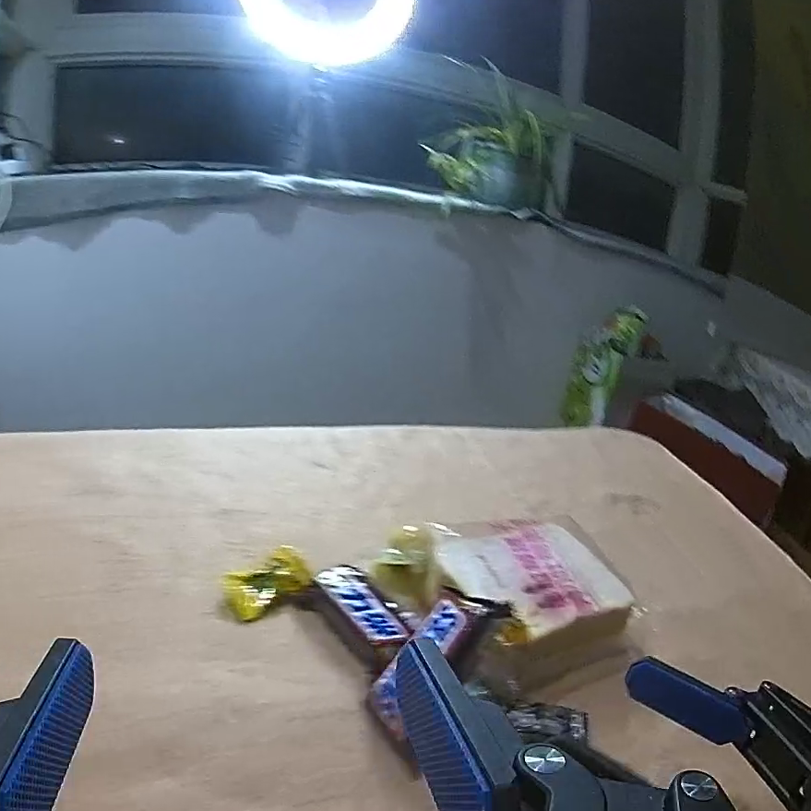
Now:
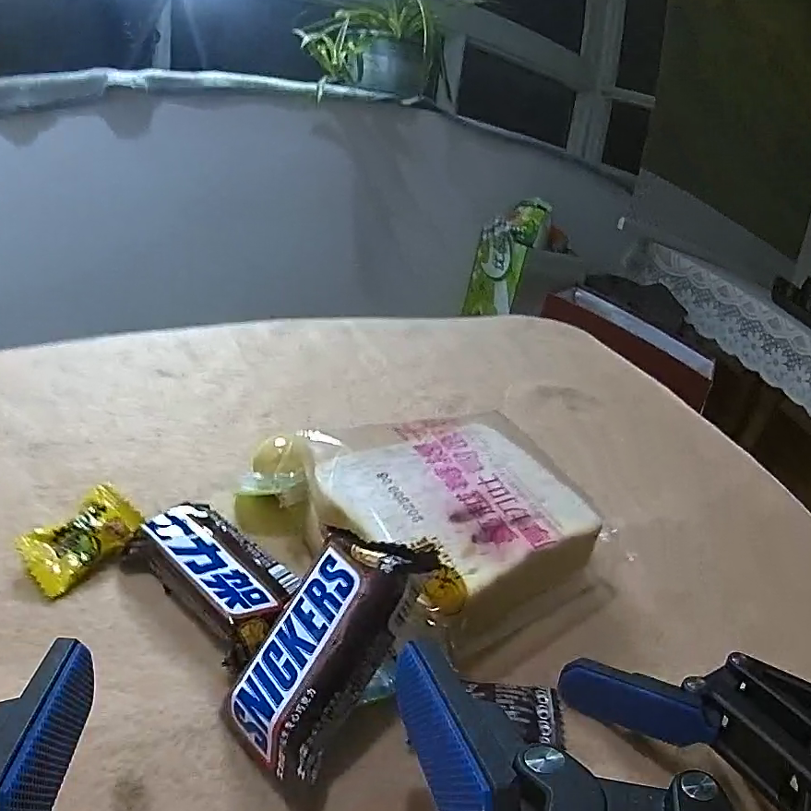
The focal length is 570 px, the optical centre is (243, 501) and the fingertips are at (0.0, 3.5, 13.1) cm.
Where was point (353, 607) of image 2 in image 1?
[455, 636]
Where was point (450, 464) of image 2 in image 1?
[528, 552]
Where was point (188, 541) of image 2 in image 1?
[346, 590]
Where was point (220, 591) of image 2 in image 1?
[366, 625]
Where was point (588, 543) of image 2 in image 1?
[623, 616]
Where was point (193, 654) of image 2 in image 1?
[343, 667]
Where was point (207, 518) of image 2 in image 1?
[360, 575]
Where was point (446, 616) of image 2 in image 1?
[514, 650]
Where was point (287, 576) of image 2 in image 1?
[411, 619]
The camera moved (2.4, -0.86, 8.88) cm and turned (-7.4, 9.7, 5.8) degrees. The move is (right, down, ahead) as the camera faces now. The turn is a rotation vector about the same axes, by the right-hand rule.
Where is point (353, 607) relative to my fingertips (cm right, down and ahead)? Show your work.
In image 1: (455, 636)
Lens distortion: too large to triangulate
Depth by eye ~ 14.0 cm
Right of the camera = (x - centre x) * depth / focal length = (353 - 243) * 14.0 / 570 = 2.7 cm
Down from the camera = (y - centre y) * depth / focal length = (607 - 501) * 14.0 / 570 = 2.6 cm
From the fingertips = (right, down, depth) - fingertips = (2.7, 2.6, 14.0) - (0.0, 3.5, 13.1) = (2.7, -0.9, 0.9) cm
Between the fingers? maybe
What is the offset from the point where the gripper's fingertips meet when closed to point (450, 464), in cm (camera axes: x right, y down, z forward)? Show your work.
In image 1: (528, 552)
Lens distortion: too large to triangulate
Depth by eye ~ 19.6 cm
Right of the camera ~ 7.5 cm
Down from the camera ~ -1.3 cm
From the fingertips = (right, down, depth) - fingertips = (7.5, -1.3, 19.6) - (0.0, 3.5, 13.1) = (7.5, -4.8, 6.5) cm
Between the fingers? no
